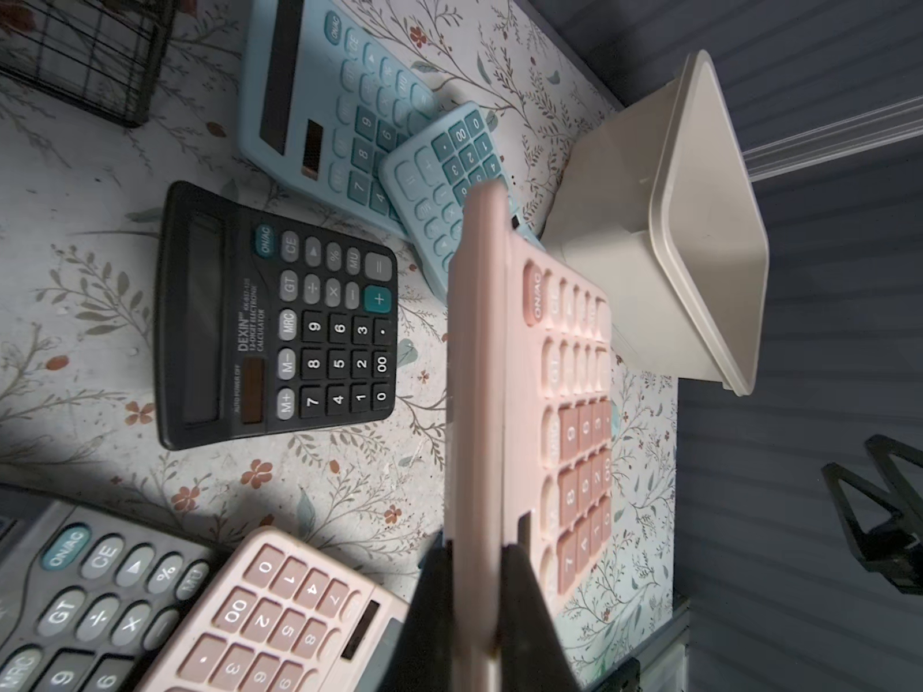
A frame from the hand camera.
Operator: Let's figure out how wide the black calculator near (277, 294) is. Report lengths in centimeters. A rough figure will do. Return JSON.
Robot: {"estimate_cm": 14}
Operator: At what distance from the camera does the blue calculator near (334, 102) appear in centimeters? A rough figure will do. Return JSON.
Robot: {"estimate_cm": 25}
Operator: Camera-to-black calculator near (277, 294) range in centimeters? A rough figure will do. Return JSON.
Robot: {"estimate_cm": 22}
